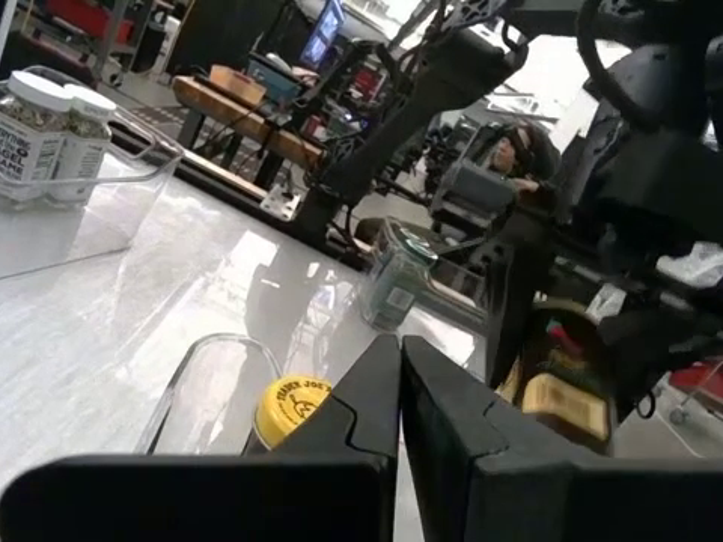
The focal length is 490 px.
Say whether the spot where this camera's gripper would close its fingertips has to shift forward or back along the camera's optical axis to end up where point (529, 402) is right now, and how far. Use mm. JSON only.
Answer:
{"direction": "forward", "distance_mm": 100}

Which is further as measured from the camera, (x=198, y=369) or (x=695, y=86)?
(x=198, y=369)

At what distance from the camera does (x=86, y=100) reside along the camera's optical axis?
440 millimetres

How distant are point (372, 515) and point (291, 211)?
78.2 cm

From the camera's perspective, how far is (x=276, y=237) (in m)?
0.726

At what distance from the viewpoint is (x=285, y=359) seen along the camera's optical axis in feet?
1.483

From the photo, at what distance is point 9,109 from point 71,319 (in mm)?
193

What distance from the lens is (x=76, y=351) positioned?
32.6 centimetres

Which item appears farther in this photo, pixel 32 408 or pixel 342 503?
pixel 32 408

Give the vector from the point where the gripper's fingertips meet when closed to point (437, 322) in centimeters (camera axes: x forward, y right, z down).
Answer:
(64.7, 10.8, 6.0)

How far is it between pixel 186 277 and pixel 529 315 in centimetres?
35.2

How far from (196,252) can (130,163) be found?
22.0cm

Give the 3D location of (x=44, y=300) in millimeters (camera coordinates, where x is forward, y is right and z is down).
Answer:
(351, -231, 21)

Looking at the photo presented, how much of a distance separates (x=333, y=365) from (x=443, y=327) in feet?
1.033

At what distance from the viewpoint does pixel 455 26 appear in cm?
48.4

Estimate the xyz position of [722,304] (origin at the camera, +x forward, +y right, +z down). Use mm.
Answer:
(238, 177, 17)

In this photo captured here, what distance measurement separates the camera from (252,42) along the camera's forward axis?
3.173m

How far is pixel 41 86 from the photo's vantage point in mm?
409

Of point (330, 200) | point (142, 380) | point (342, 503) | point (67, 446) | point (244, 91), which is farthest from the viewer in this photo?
point (244, 91)

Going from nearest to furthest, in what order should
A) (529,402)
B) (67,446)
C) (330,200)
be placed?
(529,402), (67,446), (330,200)

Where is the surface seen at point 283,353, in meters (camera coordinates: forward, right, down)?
(0.459, -0.073, 0.077)

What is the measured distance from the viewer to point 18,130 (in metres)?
0.399

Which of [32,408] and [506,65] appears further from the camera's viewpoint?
[506,65]

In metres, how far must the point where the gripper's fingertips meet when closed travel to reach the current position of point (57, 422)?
0.253

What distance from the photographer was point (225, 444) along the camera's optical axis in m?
0.321

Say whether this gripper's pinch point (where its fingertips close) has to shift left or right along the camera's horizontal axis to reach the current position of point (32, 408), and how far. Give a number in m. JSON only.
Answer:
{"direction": "left", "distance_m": 0.195}

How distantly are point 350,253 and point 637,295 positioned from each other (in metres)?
0.541
